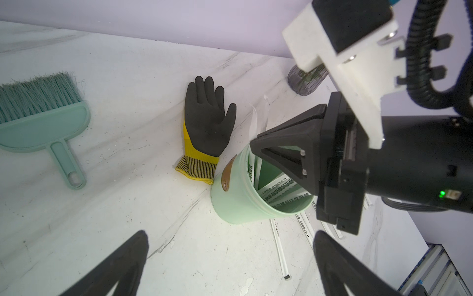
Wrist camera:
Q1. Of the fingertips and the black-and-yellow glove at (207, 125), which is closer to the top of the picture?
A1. The black-and-yellow glove at (207, 125) is nearer the top of the picture than the fingertips.

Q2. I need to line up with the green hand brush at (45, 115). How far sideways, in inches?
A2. I'd say 11.6 in to the left.

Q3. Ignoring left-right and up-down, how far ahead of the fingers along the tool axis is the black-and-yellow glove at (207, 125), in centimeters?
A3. 27.7 cm or so.

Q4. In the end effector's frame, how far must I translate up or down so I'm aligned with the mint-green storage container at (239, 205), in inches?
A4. It's 3.3 in down in the gripper's frame.

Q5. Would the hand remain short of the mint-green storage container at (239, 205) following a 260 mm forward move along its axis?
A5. No.

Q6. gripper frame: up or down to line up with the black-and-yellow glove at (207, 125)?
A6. The gripper should go down.

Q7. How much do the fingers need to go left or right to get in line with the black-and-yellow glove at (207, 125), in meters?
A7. Something like 0.053 m to the left.

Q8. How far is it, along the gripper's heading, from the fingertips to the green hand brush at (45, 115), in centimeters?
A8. Close to 19.1 cm.

